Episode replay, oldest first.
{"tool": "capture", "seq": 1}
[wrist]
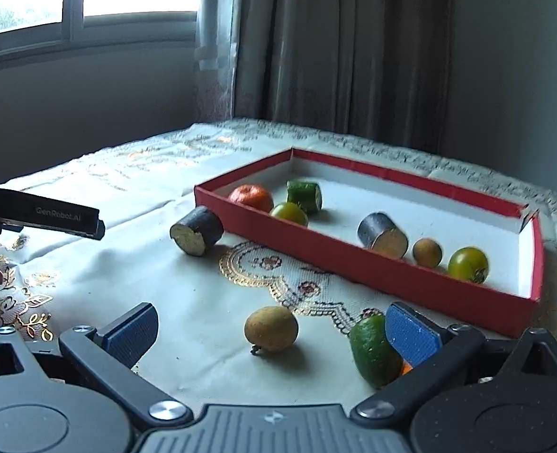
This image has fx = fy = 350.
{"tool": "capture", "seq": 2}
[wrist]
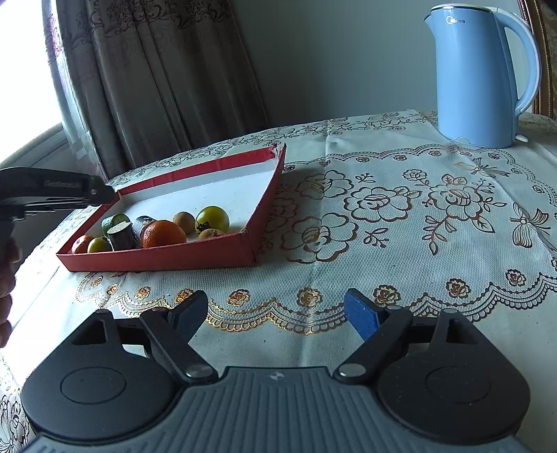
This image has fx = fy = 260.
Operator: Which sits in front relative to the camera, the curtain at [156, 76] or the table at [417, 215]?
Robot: the table
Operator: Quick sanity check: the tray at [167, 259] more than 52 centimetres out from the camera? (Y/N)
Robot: N
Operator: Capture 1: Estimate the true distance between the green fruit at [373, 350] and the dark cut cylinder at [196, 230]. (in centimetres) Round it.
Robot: 17 centimetres
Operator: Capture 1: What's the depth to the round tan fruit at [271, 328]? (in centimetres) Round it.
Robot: 19 centimetres
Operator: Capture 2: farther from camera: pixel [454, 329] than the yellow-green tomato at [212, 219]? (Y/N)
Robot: N
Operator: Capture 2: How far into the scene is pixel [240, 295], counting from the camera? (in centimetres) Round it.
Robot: 19 centimetres
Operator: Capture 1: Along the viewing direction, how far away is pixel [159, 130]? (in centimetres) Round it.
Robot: 94 centimetres
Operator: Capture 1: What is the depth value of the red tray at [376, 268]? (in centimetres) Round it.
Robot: 25 centimetres
